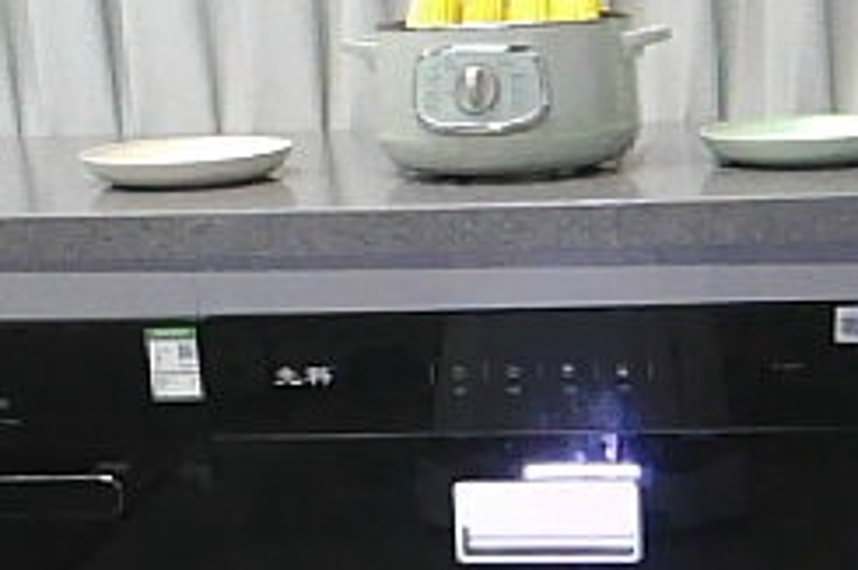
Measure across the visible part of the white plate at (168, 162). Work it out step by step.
Real size ~ 17.8 cm
Edge pixels: (85, 162), (281, 162)
Size in pixels = 281 - 85 = 196 px
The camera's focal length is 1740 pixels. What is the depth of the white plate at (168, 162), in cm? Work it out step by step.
Distance from the camera = focal length * real size / size in pixels = 1740 * 17.8 / 196 = 158.0 cm
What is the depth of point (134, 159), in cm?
161.9
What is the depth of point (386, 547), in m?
1.53
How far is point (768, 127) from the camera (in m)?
1.67
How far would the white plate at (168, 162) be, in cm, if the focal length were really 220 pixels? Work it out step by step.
Distance from the camera = focal length * real size / size in pixels = 220 * 17.8 / 196 = 20.0 cm
